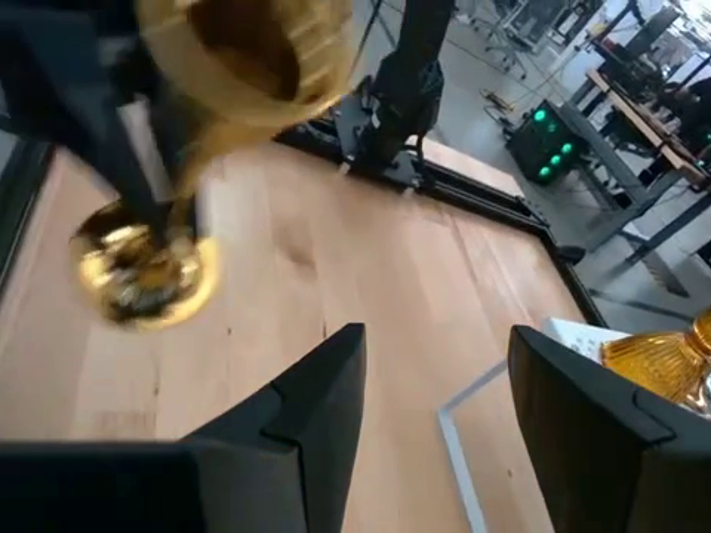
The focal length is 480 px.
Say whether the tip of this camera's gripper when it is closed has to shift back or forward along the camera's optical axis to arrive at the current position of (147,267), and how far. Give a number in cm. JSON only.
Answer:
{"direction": "forward", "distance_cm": 8.9}

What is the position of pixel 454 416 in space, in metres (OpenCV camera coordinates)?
(0.095, 0.145, 0.456)

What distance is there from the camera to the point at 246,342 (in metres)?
0.398

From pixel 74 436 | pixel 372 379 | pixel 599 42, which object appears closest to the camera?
pixel 74 436

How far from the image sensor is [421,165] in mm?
729

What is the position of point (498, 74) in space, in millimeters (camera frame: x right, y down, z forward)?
(1553, -2082, 5058)

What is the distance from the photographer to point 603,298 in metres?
3.051

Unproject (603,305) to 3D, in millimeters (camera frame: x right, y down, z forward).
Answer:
(1615, 256, 2984)

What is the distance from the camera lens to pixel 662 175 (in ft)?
10.355

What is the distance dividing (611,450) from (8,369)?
1.131 feet

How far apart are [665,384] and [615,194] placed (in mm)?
3821

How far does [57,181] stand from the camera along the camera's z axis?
41.4 cm

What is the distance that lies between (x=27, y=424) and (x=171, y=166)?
0.678ft

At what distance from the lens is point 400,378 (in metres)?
0.455

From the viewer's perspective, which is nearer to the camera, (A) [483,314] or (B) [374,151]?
(A) [483,314]

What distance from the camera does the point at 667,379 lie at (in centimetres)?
33.3

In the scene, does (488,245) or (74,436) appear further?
(488,245)

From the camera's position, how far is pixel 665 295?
3.714 metres

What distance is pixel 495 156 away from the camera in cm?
364.4

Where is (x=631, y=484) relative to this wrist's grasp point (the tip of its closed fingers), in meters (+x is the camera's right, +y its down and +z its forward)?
(0.015, 0.010, -0.050)

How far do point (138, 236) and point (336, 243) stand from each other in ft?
1.181

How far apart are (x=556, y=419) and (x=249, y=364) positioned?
1.087 ft

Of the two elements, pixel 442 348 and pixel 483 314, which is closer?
pixel 442 348

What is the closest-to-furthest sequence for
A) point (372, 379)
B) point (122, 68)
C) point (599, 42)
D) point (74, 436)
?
point (122, 68) → point (74, 436) → point (372, 379) → point (599, 42)

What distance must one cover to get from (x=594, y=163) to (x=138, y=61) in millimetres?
4248

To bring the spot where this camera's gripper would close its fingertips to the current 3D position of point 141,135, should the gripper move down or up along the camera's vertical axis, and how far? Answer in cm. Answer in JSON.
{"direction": "up", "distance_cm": 6.4}

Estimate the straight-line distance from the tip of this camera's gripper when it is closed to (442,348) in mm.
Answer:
419
